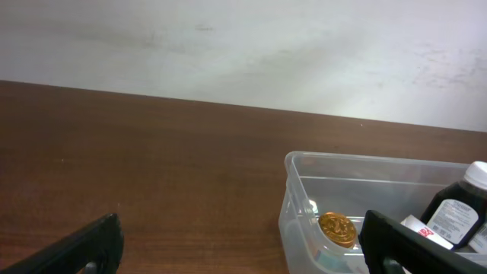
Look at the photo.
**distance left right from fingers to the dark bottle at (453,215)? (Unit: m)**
Around 0.258 m to the right.

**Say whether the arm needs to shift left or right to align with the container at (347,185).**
Right, no doubt.

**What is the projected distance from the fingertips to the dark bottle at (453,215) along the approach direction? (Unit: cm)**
15.7 cm ahead.

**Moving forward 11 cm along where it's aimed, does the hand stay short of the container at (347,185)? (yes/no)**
Yes.

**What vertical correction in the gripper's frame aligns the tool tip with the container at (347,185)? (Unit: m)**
Shift 0.114 m down.

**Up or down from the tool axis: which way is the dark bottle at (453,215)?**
Shift down.

